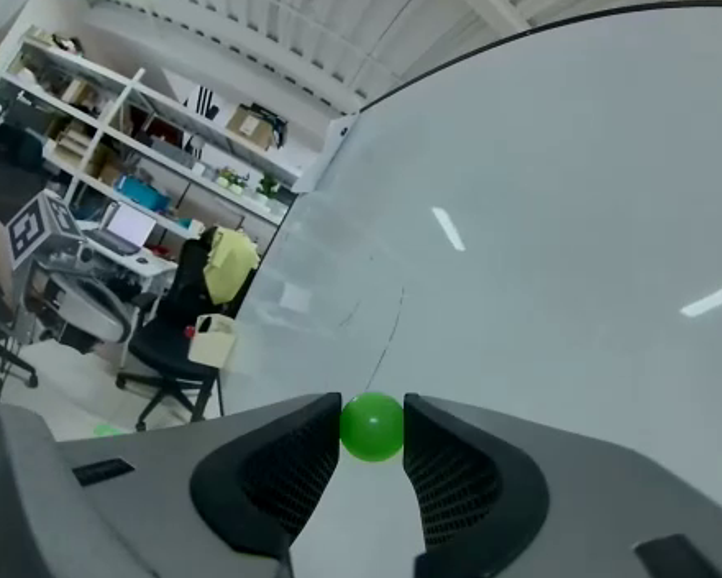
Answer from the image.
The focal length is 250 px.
Prompt: Can you estimate how far the small round green magnet seen at <373, 427> is from pixel <155, 316>? Reply in plain English.
Response: Measured point to point, pixel <155, 316> and the small round green magnet seen at <373, 427> are 2010 millimeters apart.

Prompt: Pixel <483, 153> to pixel <178, 350>, how far? Reply in plain English.
Response: The actual distance between pixel <483, 153> and pixel <178, 350> is close to 1686 millimeters.

Prompt: What's the depth of the small round green magnet seen at <373, 427> in this frame? Reply in plain English.
Response: The photo places the small round green magnet seen at <373, 427> at a depth of 101 millimeters.

Prompt: does pixel <483, 153> exceed 100 millimeters in distance from the camera
Yes or no?
Response: yes

